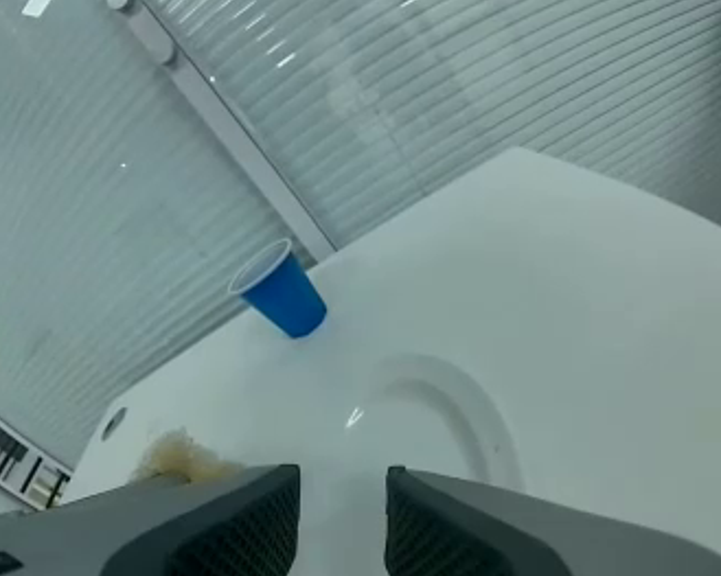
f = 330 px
From the viewpoint of this photo, the sponge near (169, 454) is 17 cm away.
In camera coordinates, the blue cup near (285, 294) has a depth of 28 cm.
The distance from the camera to point (69, 235) is 42 cm.
Going straight from the sponge near (169, 454) to the blue cup near (285, 294) covers 15 cm.
The front-to-back separation from point (573, 327) back to point (588, 145) is 28 cm.
